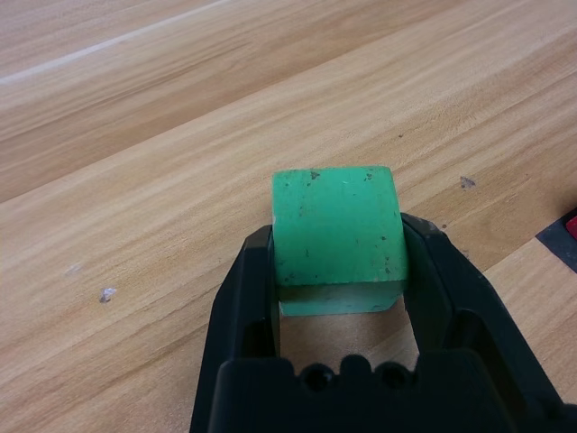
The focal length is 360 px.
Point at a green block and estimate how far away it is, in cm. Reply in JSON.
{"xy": [337, 225], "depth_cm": 10.8}
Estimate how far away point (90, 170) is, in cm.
16.2
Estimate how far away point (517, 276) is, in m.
0.136
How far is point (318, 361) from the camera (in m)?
0.124
